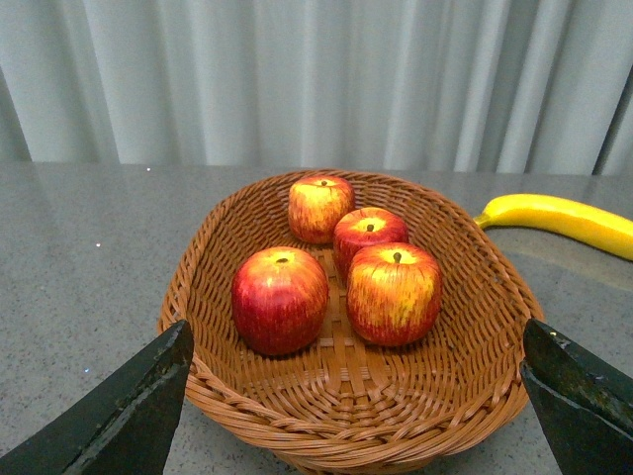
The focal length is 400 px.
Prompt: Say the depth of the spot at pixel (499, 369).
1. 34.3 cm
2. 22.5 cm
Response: 2. 22.5 cm

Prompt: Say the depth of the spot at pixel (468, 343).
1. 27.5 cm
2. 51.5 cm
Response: 1. 27.5 cm

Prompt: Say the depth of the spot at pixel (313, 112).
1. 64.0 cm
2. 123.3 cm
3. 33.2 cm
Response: 1. 64.0 cm

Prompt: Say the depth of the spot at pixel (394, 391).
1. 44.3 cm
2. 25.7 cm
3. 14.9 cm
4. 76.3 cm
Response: 2. 25.7 cm

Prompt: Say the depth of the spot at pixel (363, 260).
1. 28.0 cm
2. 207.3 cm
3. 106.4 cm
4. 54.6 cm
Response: 1. 28.0 cm

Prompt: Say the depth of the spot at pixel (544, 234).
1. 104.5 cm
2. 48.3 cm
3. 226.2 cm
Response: 2. 48.3 cm

